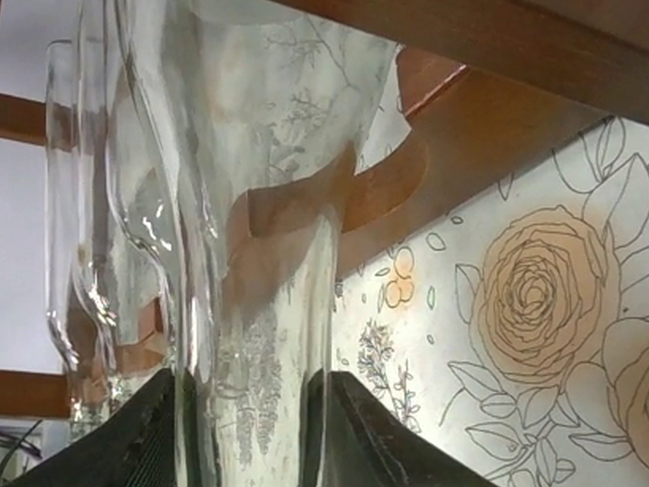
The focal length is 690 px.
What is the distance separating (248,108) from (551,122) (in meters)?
0.059

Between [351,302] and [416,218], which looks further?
[351,302]

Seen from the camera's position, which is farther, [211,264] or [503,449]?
[503,449]

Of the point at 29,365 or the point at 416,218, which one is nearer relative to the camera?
the point at 416,218

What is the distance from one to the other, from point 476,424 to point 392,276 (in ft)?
0.180

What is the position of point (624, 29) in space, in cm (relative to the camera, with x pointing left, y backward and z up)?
(-4.4, -10.9, 3.2)

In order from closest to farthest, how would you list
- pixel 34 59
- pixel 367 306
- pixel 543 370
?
1. pixel 543 370
2. pixel 367 306
3. pixel 34 59

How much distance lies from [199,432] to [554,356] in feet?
0.249

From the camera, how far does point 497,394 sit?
0.159m

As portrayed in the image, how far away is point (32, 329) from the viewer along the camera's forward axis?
70.5cm

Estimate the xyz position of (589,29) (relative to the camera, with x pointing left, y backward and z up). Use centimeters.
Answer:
(-3.8, -10.5, 3.0)

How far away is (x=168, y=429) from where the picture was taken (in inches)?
4.52

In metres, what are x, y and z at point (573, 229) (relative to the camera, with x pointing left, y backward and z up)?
(-0.051, -0.149, 0.003)

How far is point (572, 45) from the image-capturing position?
106 millimetres

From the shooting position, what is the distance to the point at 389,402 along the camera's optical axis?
19.4cm

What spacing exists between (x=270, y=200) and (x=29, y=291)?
61.7 centimetres

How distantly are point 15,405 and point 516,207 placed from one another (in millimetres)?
367

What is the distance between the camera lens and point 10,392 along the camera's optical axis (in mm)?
415

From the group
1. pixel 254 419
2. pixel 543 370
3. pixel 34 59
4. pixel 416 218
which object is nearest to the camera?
pixel 254 419

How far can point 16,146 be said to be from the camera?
566 mm

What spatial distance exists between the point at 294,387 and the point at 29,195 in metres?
0.547

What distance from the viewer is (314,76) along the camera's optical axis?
0.131 m

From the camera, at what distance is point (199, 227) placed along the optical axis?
0.127 meters
